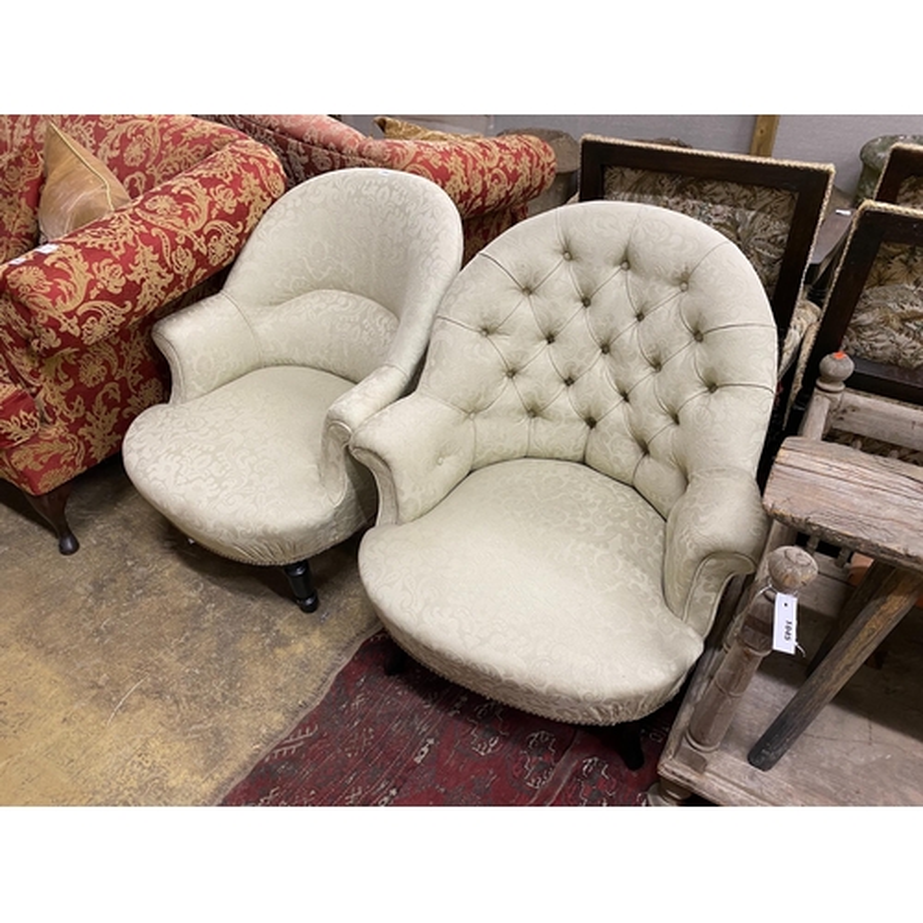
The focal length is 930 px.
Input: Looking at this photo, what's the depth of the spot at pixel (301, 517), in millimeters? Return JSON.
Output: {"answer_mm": 1832}
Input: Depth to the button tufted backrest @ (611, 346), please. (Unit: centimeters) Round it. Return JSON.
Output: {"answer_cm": 181}
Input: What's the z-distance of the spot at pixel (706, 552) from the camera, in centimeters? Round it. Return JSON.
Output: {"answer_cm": 153}
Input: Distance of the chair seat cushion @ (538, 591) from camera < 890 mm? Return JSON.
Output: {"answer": false}
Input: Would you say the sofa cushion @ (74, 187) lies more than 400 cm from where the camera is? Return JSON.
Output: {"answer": false}
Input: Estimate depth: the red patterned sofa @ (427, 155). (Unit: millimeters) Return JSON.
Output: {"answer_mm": 2189}
